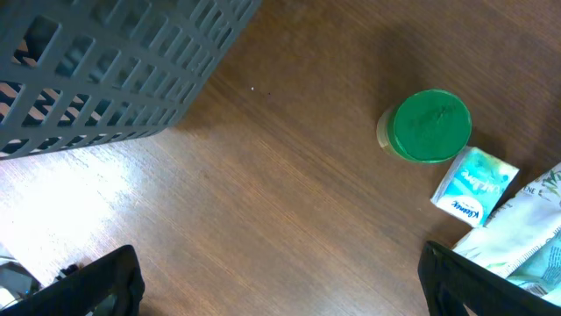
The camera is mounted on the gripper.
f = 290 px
Question: Give me the depth of the spot at pixel x=302, y=27. Answer in meters. Format: JSON
Answer: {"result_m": 0.349}

Question: What's the 3D distance the spot at pixel x=302, y=27 to the spot at pixel x=460, y=247? Answer in meters. Format: JSON
Answer: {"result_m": 0.314}

Question: Which would the camera see as farther away: the spot at pixel x=430, y=142 or the spot at pixel x=460, y=247? Format: JSON
Answer: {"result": "spot at pixel x=460, y=247"}

